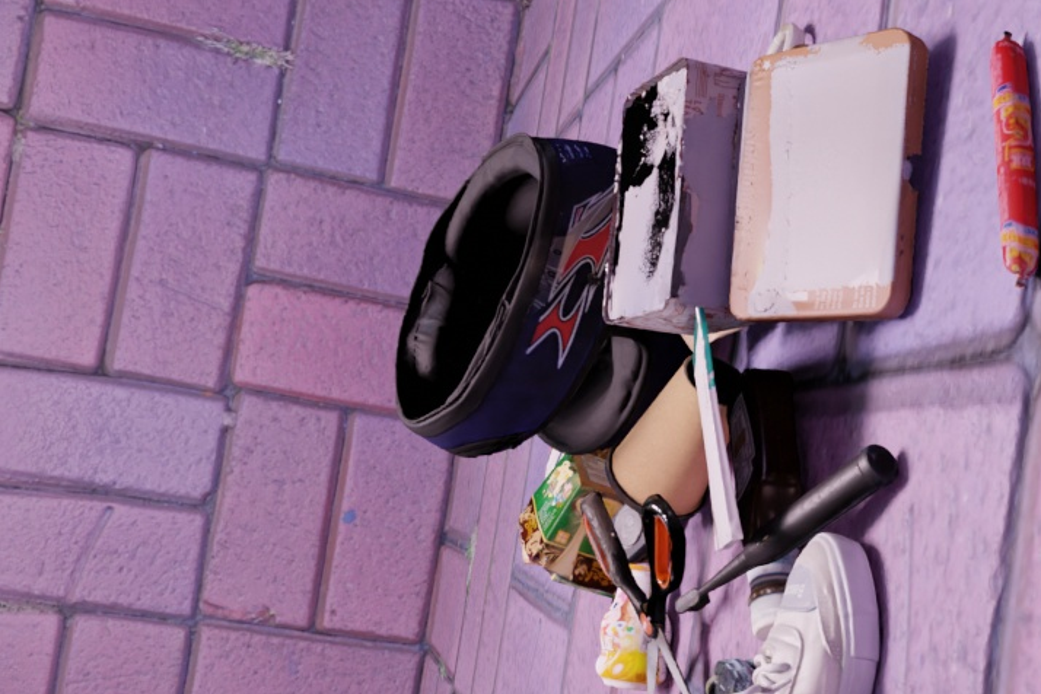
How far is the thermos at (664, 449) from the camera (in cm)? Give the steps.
Opposite edges: (675, 369), (692, 515)
Real span parallel to the image plane ≈ 12.1 cm
Span in the image = sqrt((692 - 675)^2 + (515 - 369)^2) = 147 px
Focal length ≈ 1340 px
Depth = focal length * real span / span in the image = 1340 * 12.1 / 147 = 110.3 cm
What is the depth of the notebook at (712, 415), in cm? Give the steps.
Opposite edges: (700, 308), (728, 550)
Real span parallel to the image plane ≈ 16.9 cm
Span in the image = sqrt((728 - 700)^2 + (550 - 308)^2) = 244 px
Depth = focal length * real span / span in the image = 1340 * 16.9 / 244 = 92.8 cm
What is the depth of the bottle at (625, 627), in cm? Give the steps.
Opposite edges: (632, 564), (629, 690)
Real span parallel to the image plane ≈ 11.1 cm
Span in the image = sqrt((632 - 629)^2 + (690 - 564)^2) = 126 px
Depth = focal length * real span / span in the image = 1340 * 11.1 / 126 = 118.0 cm
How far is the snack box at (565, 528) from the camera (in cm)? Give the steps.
Opposite edges: (590, 454), (590, 591)
Real span parallel to the image plane ≈ 14.0 cm
Span in the image = 591 - 454 = 137 px
Depth = focal length * real span / span in the image = 1340 * 14.0 / 137 = 136.9 cm
